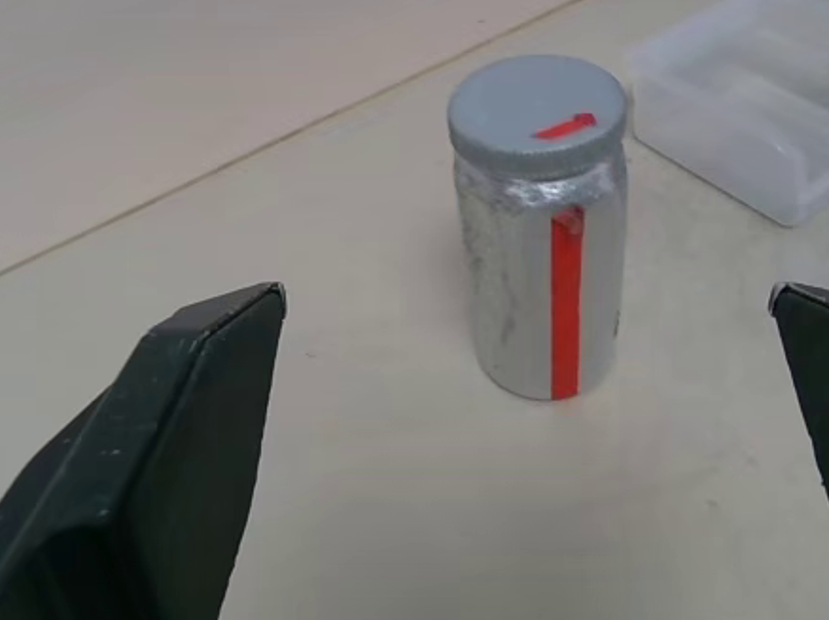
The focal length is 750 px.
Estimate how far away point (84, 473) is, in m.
0.06
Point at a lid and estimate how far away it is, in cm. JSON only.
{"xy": [536, 121], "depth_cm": 18.7}
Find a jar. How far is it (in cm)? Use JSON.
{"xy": [540, 237], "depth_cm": 19.4}
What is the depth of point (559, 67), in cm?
20.1
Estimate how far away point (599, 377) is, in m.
0.23
